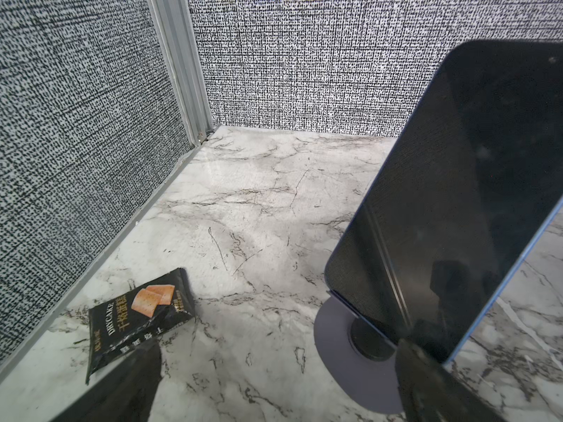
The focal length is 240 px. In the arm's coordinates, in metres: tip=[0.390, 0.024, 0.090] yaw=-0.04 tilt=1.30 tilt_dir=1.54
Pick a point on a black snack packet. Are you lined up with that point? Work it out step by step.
Black snack packet: at (141, 318)
Where the gripper would land, going straight down: (278, 401)
Error right in the image: about -0.100 m
Error up in the image: about 0.044 m
Image right, in the arm's axes = (cos(yaw), sin(yaw)) = (cos(-0.04), sin(-0.04)) = (0.999, -0.040)
Image up, in the arm's axes = (-sin(yaw), cos(yaw)) = (0.040, 0.999)
Move = error right * image right + error up * image up = -0.100 * (0.999, -0.040) + 0.044 * (0.040, 0.999) = (-0.098, 0.048) m
Target = tip + move = (0.390, 0.024) + (-0.098, 0.048) = (0.292, 0.072) m
Length of the move = sqrt((-0.098)^2 + 0.048^2) = 0.109 m
Lined up (within 0.02 m)? 0.109 >= 0.02, so no
